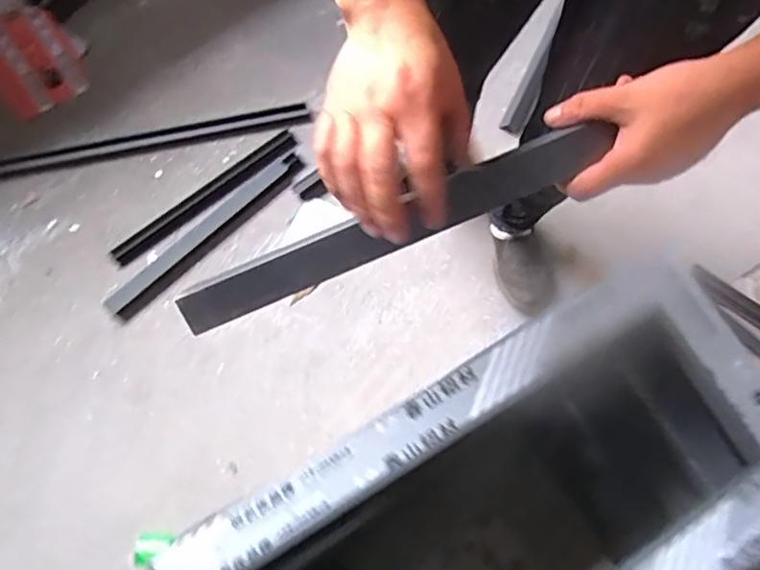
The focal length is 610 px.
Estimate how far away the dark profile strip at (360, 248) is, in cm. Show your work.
Opposite edges: (185, 315), (616, 132)
Actual span: about 34.1 cm
Span in the image = sqrt((616 - 185)^2 + (315 - 132)^2) = 468 px
Distance from the camera = focal length * actual span / span in the image = 610 * 34.1 / 468 = 44.4 cm
